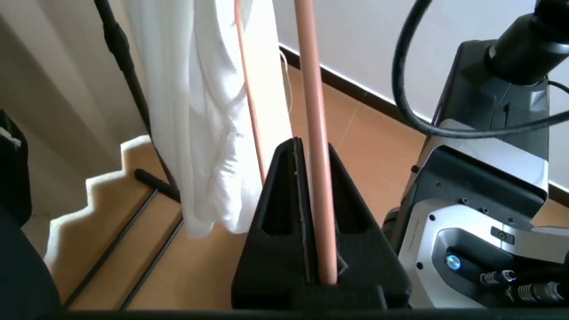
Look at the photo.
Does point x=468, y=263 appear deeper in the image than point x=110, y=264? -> No
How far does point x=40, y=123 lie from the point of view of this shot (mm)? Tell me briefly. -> Measured from the camera, point x=40, y=123 is 776 millimeters away.
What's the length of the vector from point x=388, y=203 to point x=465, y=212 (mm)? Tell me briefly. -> The direct distance between point x=388, y=203 and point x=465, y=212 works out to 1042 millimeters.
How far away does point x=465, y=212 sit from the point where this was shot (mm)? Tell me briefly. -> Measured from the camera, point x=465, y=212 is 359 millimeters away.
